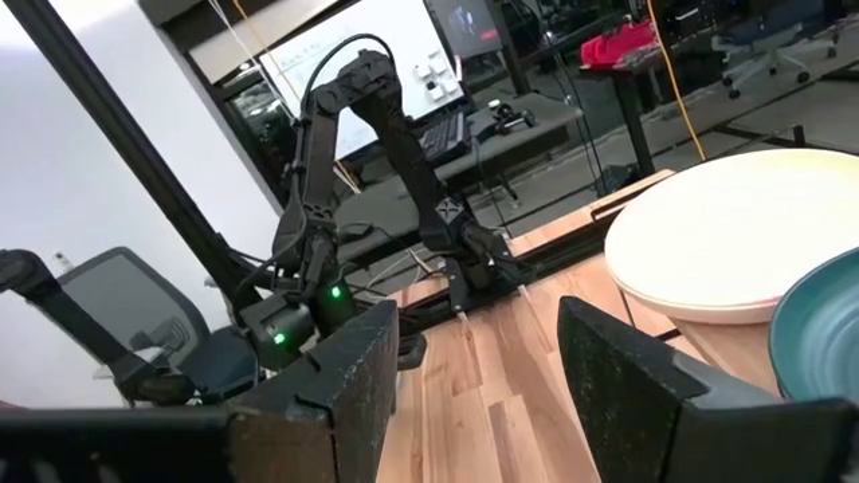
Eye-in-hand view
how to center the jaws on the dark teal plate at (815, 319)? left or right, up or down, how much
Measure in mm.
184 millimetres to the right / 61 millimetres down.
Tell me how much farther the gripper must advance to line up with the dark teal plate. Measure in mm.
99 millimetres.
